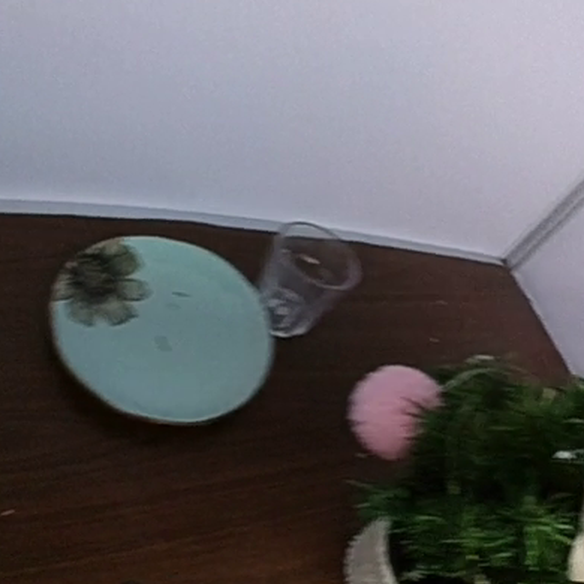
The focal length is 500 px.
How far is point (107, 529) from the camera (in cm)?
31.8
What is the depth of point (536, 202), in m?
0.803
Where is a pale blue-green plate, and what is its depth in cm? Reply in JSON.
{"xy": [183, 361], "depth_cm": 41.7}
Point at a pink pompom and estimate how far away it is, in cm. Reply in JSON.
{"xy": [387, 402], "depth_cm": 31.5}
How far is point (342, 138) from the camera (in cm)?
54.6
